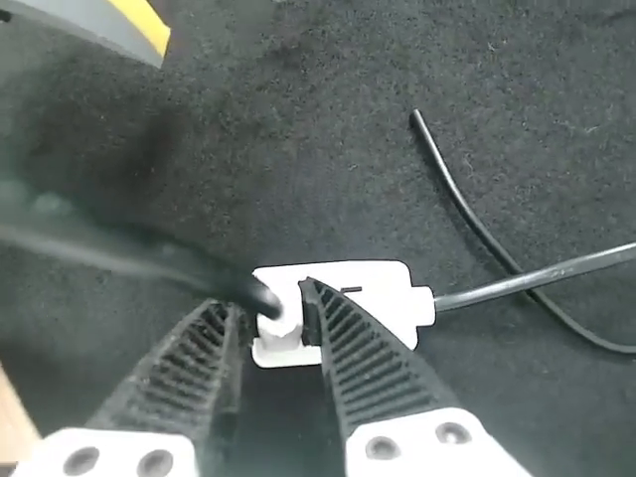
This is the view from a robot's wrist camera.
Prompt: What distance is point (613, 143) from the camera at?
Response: 167 millimeters

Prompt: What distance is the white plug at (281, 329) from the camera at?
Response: 118 millimeters

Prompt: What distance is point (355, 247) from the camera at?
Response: 157 millimeters

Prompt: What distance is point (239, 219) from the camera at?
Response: 160 millimeters

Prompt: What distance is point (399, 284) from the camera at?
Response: 136 millimeters

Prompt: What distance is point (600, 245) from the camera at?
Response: 157 millimeters

